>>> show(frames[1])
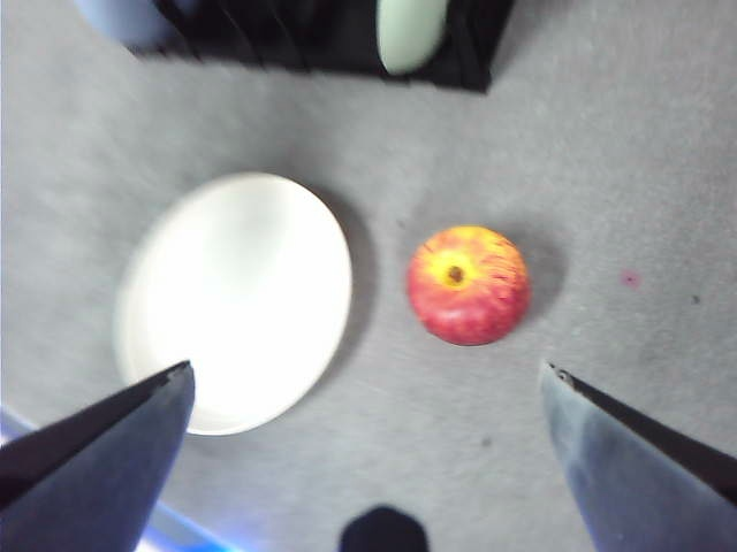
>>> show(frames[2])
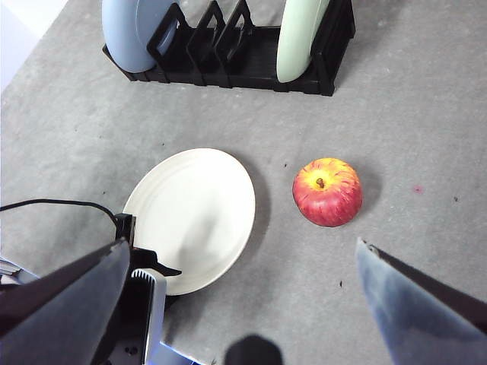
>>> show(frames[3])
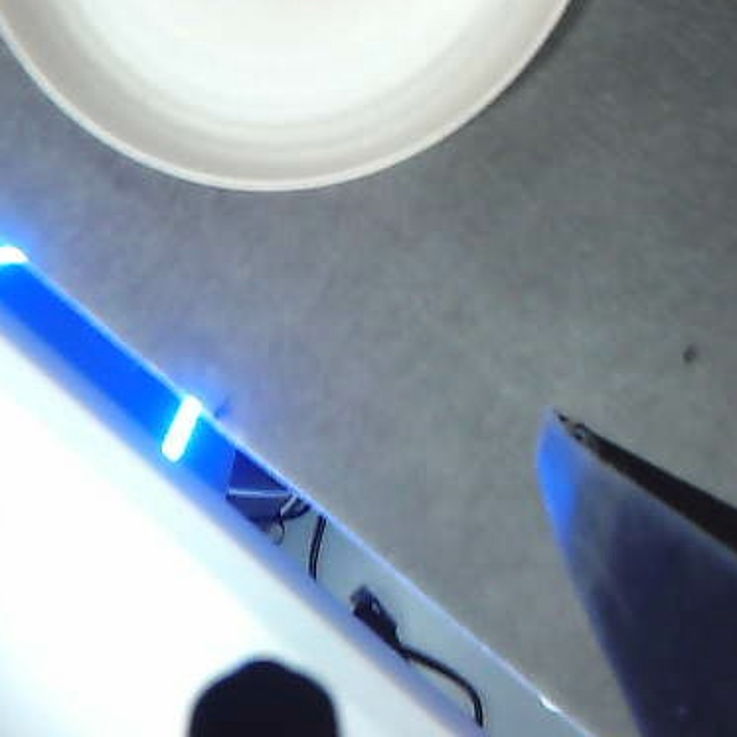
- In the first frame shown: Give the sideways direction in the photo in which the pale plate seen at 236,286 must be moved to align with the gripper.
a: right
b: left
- a: right
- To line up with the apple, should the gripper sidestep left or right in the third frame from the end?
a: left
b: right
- b: right
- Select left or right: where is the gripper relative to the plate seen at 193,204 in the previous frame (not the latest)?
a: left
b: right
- b: right
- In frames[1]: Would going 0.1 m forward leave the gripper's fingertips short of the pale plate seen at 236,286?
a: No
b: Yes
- b: Yes
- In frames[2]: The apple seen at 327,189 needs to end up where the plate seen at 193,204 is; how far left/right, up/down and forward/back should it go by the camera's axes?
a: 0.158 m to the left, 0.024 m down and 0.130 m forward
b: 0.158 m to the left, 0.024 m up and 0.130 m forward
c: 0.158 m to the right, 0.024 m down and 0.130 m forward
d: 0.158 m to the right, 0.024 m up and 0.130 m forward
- a: 0.158 m to the left, 0.024 m down and 0.130 m forward
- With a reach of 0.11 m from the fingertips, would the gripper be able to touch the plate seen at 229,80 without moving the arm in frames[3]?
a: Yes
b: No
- b: No
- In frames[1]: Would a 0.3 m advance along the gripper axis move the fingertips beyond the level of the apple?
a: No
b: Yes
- b: Yes
